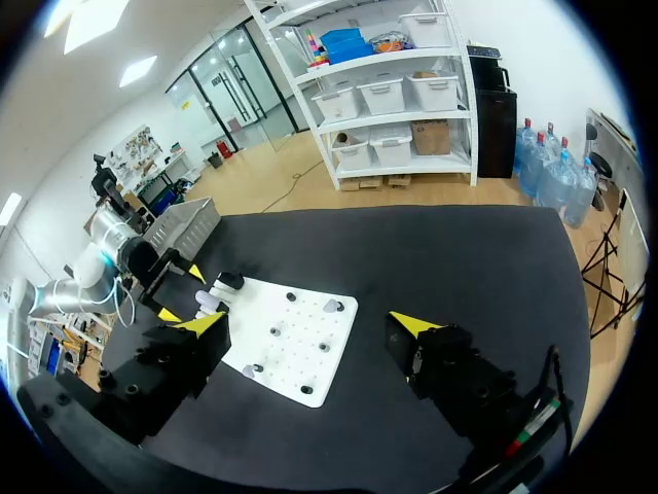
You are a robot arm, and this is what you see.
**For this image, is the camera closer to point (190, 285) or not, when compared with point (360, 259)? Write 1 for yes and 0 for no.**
0

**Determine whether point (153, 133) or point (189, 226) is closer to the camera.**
point (189, 226)

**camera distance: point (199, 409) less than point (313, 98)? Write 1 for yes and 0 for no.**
1

